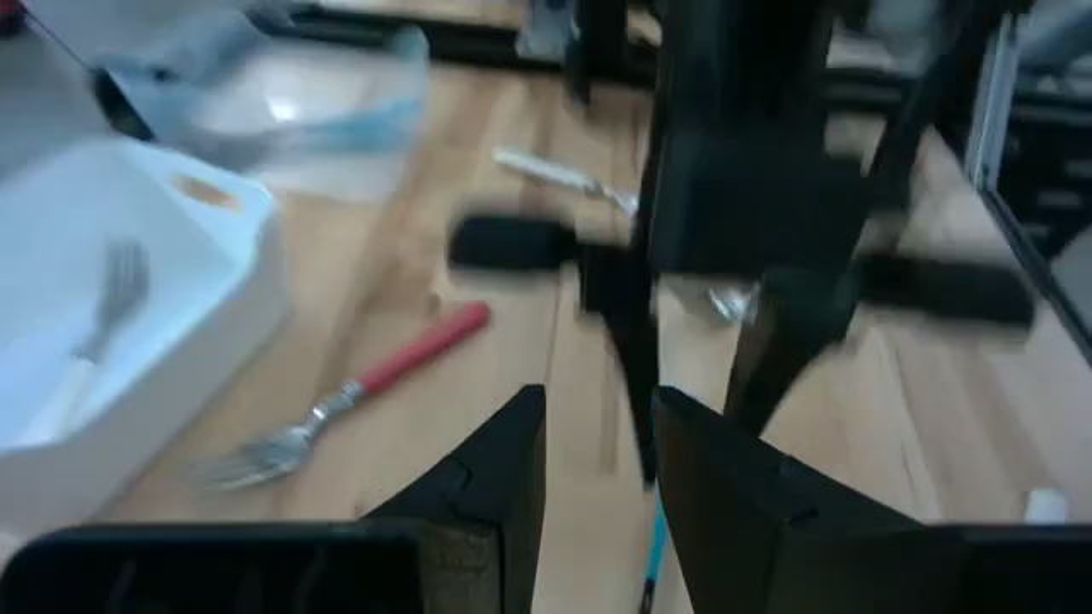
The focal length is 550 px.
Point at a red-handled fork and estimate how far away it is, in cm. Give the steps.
Position in the image: (350, 401)
Opposite edges: (214, 490), (488, 320)
Size in the image = sqrt((488 - 214)**2 + (490 - 320)**2) = 322 px
Real size ~ 17.5 cm
Depth = focal length * real size / size in the image = 550 * 17.5 / 322 = 29.9 cm
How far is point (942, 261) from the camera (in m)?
0.166
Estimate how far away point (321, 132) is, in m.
0.463
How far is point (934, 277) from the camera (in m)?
0.164
